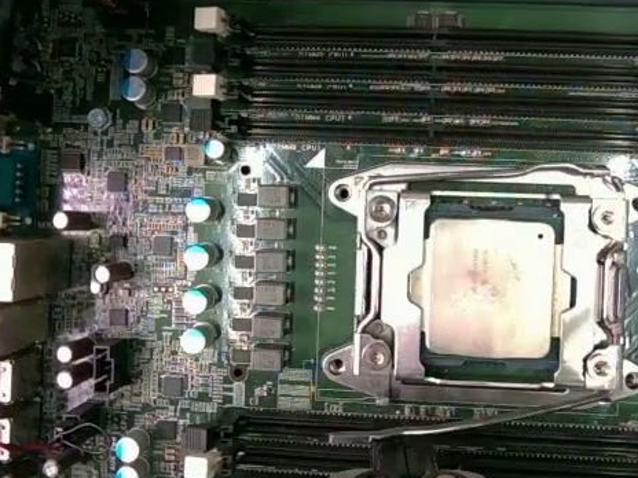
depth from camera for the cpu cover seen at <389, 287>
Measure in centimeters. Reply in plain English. Somewhere near 16.9 cm.
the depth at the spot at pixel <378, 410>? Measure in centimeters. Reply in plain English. Looks like 17.7 cm.
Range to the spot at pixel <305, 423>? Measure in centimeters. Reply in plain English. The camera is 17.8 cm from the spot at pixel <305, 423>.
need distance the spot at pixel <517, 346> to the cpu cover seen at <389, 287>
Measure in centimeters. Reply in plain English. Best guess: 4.3 cm.
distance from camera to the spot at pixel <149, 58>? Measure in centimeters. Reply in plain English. About 17.5 cm from the camera.
